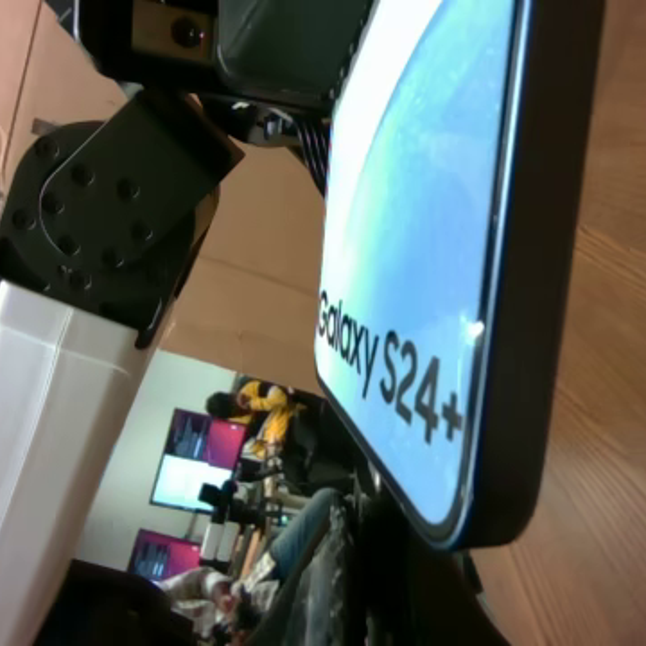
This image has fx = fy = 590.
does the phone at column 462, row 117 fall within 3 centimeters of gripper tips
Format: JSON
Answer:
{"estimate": false}
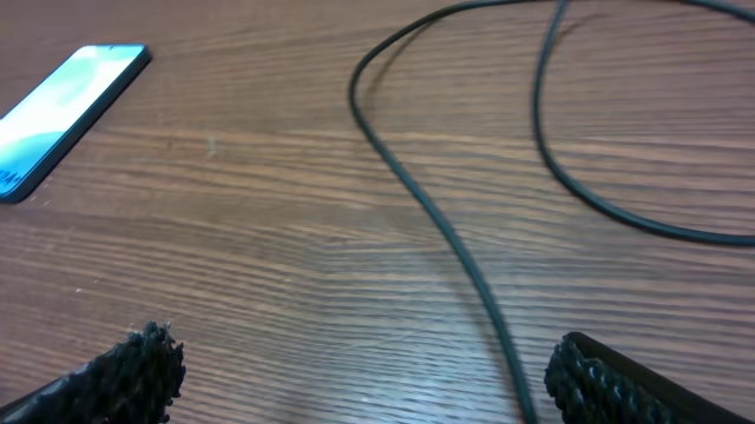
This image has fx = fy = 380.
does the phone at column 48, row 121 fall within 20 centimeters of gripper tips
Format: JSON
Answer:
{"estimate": false}
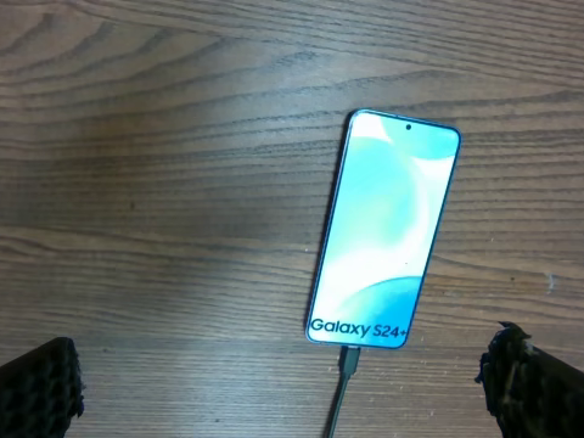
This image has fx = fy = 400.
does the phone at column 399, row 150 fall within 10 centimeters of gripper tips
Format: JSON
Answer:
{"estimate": false}
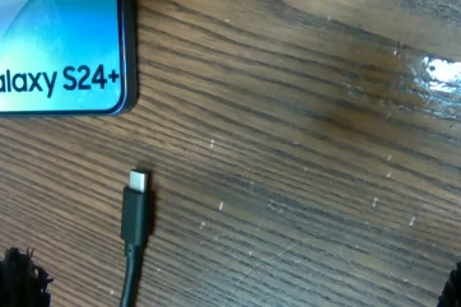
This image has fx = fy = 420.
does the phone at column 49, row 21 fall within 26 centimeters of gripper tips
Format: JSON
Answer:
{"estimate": true}
